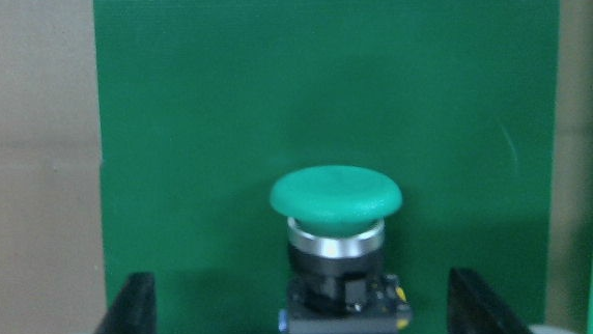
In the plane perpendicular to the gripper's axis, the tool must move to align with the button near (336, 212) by 10 millimetres right and 29 millimetres up.
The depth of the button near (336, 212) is 143 millimetres.
